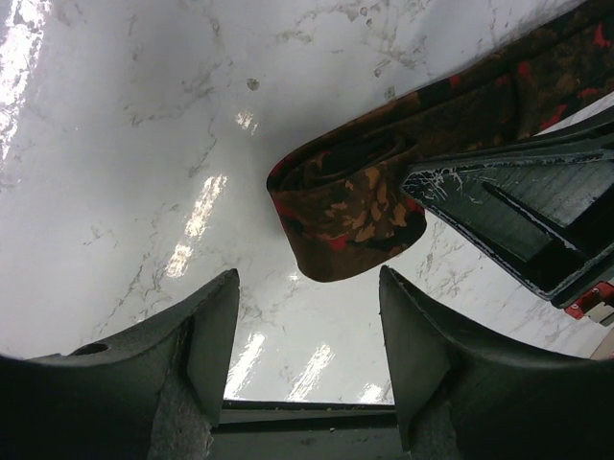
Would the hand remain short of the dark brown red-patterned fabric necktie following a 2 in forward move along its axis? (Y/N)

N

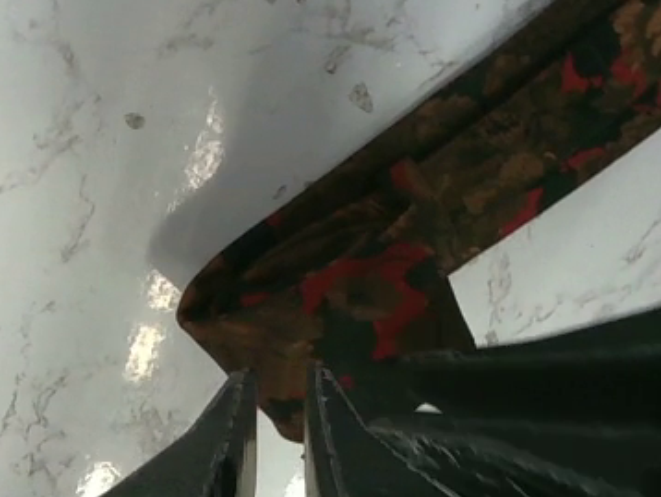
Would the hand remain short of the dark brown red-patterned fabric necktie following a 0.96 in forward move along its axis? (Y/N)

Y

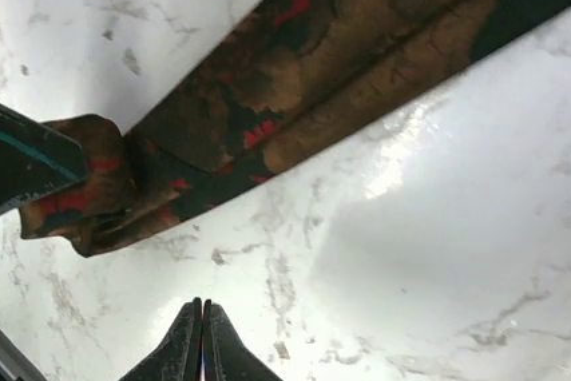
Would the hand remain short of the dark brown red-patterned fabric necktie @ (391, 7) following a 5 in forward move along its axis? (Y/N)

N

